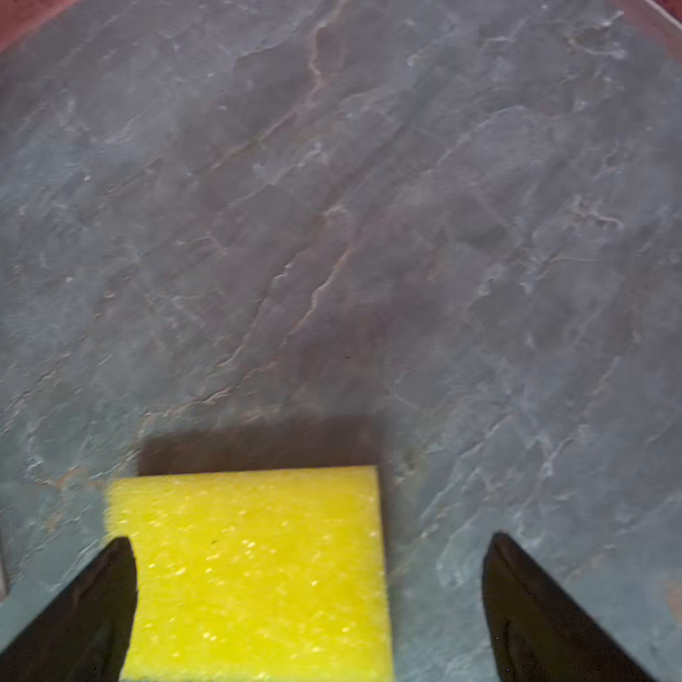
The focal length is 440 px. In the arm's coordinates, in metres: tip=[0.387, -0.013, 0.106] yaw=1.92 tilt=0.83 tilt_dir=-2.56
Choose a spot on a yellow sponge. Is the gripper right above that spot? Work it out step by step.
Yellow sponge: pixel (260, 549)
Spot straight below the gripper: (347, 529)
Offset right in the picture ≈ -0.032 m
Offset up in the picture ≈ -0.007 m
Picture right, in the arm's axes = (cos(yaw), sin(yaw)) = (cos(1.92), sin(1.92)) = (-0.342, 0.940)
Picture up, in the arm's axes = (-sin(yaw), cos(yaw)) = (-0.940, -0.342)
Move = offset right · picture right + offset up · picture up = -0.032 · (-0.342, 0.940) + (-0.007) · (-0.940, -0.342) = (0.018, -0.028) m
Goal = tip + move = (0.387, -0.013) + (0.018, -0.028) = (0.405, -0.041) m
Length of the move = √(0.018² + (-0.028)²) = 0.033 m
Lined up (within 0.02 m)? 0.033 ≥ 0.02, so no
